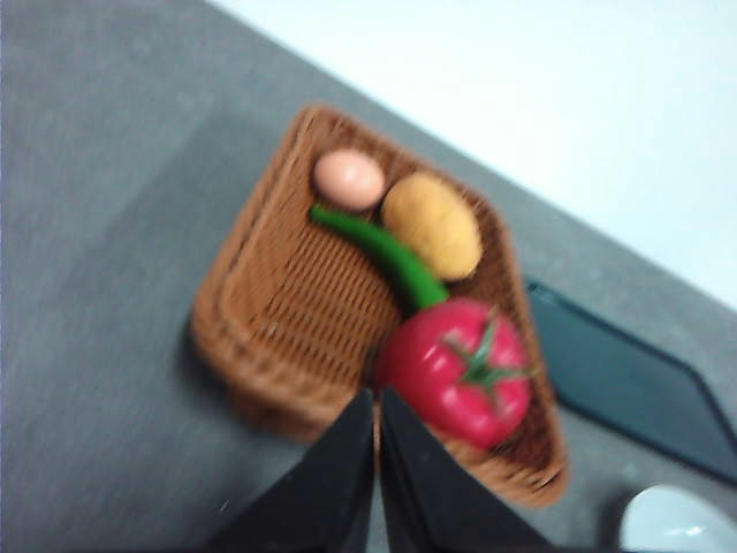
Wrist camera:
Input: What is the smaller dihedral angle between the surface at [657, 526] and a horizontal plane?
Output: 17 degrees
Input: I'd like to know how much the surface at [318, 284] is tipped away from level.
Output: 1 degree
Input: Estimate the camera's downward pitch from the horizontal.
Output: 33 degrees
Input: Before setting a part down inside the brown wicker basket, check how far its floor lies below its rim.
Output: 5.5 centimetres
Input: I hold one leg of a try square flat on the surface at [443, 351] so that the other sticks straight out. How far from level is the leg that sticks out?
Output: 62 degrees
